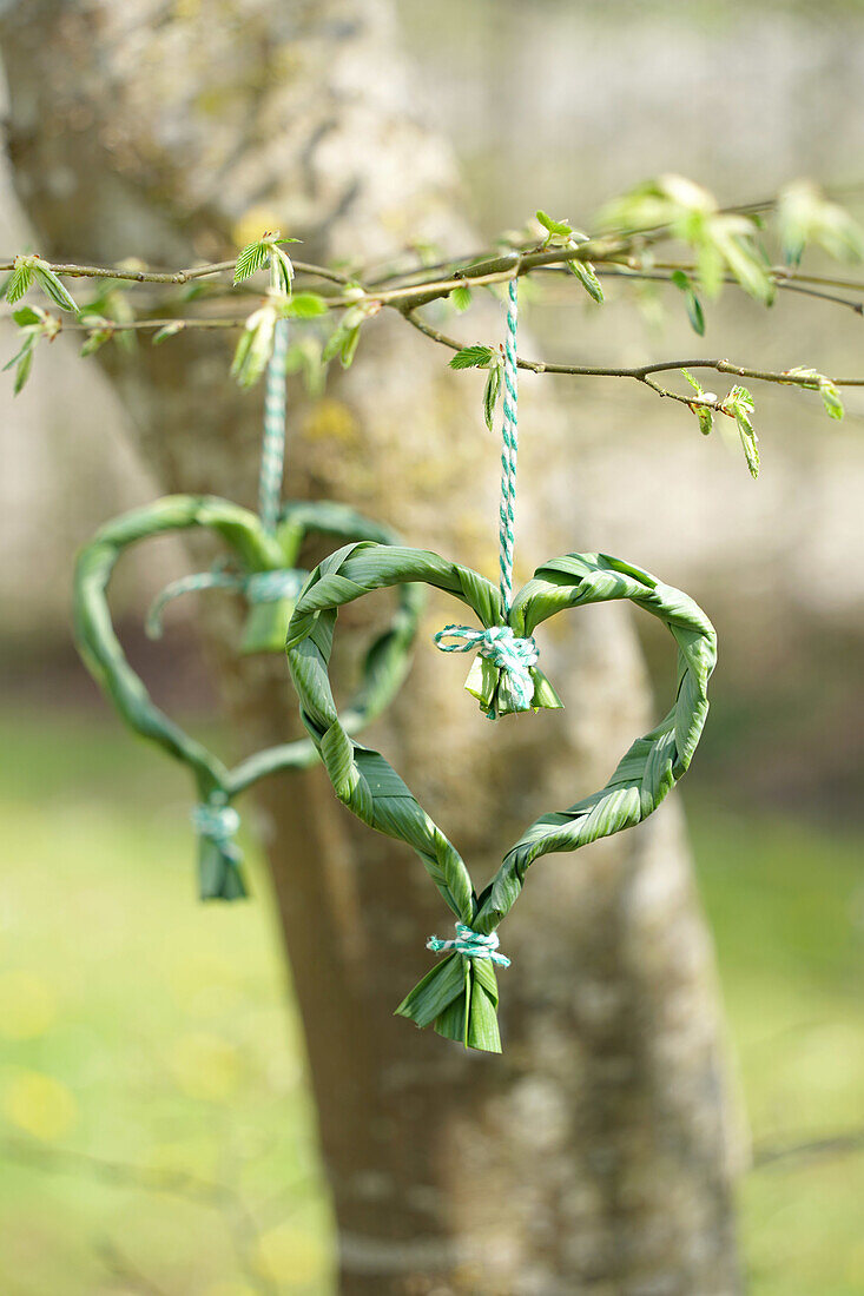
How big is the budding leaf on branch at (698,232) along its longest side?
Answer:
Looks like 0.046 m.
Let me know the length of the turquoise and white twine at (505,636).
Answer:
My estimate is 0.131 m.
What distance separates the leaf tassel at heart bottom at (456,1002) from the camera?
Answer:
About 0.517 m from the camera.
